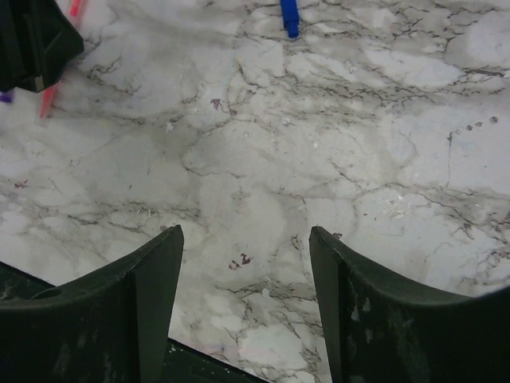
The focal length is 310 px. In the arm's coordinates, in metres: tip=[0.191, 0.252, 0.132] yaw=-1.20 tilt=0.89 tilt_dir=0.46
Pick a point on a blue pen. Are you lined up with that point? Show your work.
Blue pen: pixel (292, 13)
Spot straight below the gripper: (267, 219)
Gap right in the image ≈ 0.025 m
Gap up in the image ≈ 0.165 m
Image right, in the arm's axes = (cos(yaw), sin(yaw)) = (cos(-1.20), sin(-1.20)) = (0.362, -0.932)
Image up, in the arm's axes = (-sin(yaw), cos(yaw)) = (0.932, 0.362)
Move = gap right · image right + gap up · image up = 0.025 · (0.362, -0.932) + 0.165 · (0.932, 0.362) = (0.163, 0.036) m
Target = tip + move = (0.191, 0.252) + (0.163, 0.036) = (0.354, 0.288) m
Distance to move = √(0.163² + 0.036²) = 0.167 m
Lined up (within 0.02 m)? 0.167 ≥ 0.02, so no
